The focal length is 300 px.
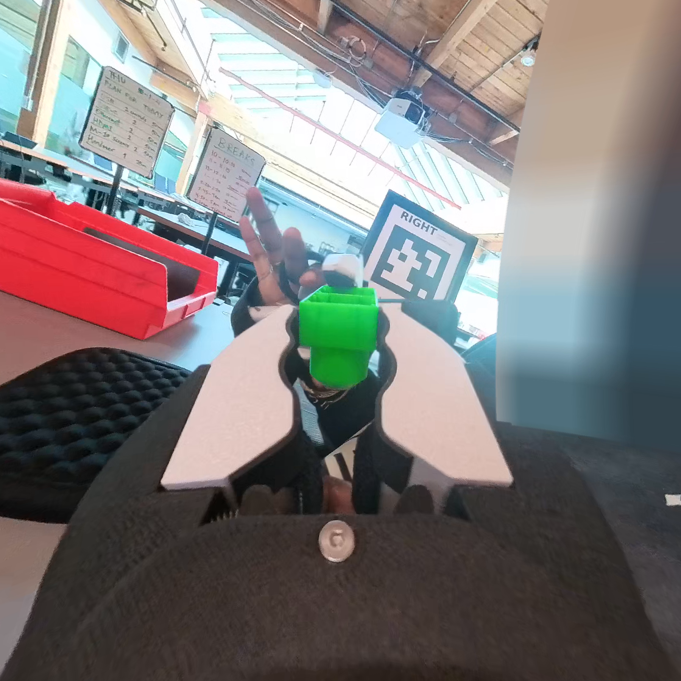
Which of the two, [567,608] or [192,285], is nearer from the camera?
[567,608]

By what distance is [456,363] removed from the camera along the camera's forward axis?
93 millimetres

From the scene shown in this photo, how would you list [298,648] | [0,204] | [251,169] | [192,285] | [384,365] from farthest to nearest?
1. [251,169]
2. [192,285]
3. [0,204]
4. [384,365]
5. [298,648]

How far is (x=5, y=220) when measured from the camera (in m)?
0.318

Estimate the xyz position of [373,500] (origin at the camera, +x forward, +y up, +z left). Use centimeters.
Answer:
(11.1, -5.7, -1.2)

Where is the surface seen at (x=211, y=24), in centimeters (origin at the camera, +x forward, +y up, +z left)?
(415.1, 444.2, 179.9)

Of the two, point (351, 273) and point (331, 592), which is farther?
point (351, 273)

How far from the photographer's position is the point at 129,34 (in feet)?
15.167

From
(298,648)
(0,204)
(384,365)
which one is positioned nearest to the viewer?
(298,648)

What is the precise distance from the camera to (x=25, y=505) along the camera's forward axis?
0.158 metres

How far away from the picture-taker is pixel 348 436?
33.1cm

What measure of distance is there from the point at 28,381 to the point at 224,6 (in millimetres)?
4744

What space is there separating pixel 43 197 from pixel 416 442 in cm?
67.7

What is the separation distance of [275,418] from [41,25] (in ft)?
17.703

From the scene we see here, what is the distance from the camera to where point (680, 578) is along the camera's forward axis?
5.07 inches

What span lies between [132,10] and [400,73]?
4092mm

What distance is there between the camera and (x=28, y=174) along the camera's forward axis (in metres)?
2.499

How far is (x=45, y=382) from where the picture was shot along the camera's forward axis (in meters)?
0.222

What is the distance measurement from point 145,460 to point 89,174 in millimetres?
3748

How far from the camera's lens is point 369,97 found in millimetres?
3639

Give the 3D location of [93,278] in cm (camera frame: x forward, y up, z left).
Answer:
(34.4, 7.1, 28.0)

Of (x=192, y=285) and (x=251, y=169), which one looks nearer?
(x=192, y=285)

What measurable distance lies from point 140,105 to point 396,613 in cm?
172.4
